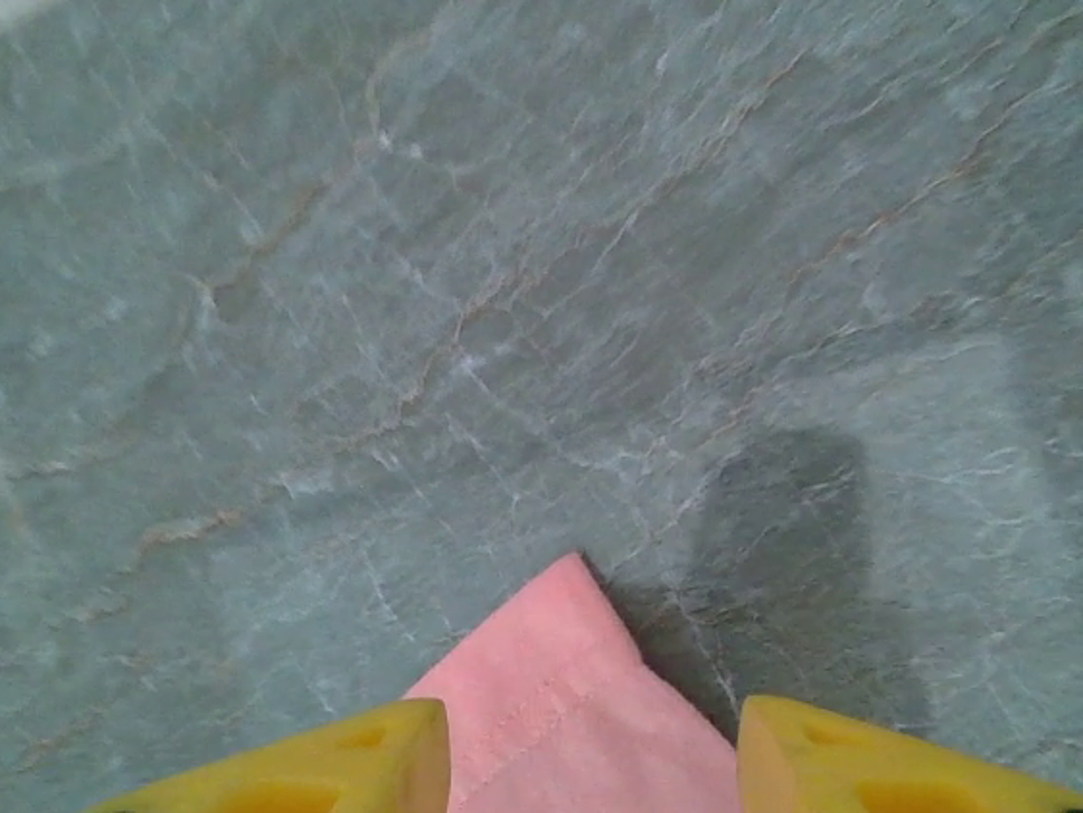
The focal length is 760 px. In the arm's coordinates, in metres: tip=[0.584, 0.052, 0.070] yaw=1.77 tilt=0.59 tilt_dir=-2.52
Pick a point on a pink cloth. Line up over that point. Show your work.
Pink cloth: pixel (592, 802)
Spot straight below the gripper: (657, 660)
Error right in the image ≈ -0.012 m
Error up in the image ≈ -0.026 m
Image right, in the arm's axes = (cos(yaw), sin(yaw)) = (cos(1.77), sin(1.77)) = (-0.198, 0.980)
Image up, in the arm's axes = (-sin(yaw), cos(yaw)) = (-0.980, -0.198)
Move = error right · image right + error up · image up = -0.012 · (-0.198, 0.980) + (-0.026) · (-0.980, -0.198) = (0.028, -0.007) m
Goal = tip + move = (0.584, 0.052) + (0.028, -0.007) = (0.612, 0.045) m
Distance to move = √(0.028² + (-0.007)²) = 0.029 m
Already lined up (within 0.02 m)? 0.029 ≥ 0.02, so no
